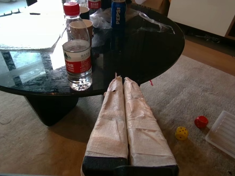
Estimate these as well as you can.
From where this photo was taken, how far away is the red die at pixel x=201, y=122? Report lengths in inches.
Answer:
Close to 36.7 inches.
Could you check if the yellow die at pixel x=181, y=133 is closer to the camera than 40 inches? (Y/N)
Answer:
Y
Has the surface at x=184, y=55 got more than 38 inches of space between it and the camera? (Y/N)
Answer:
Y
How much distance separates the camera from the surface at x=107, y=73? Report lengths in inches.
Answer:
About 21.4 inches from the camera.
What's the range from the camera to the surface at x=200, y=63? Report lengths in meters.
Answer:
I'd estimate 1.479 meters.
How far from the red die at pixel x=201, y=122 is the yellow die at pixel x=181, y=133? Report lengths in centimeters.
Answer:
roughly 14.8 centimeters
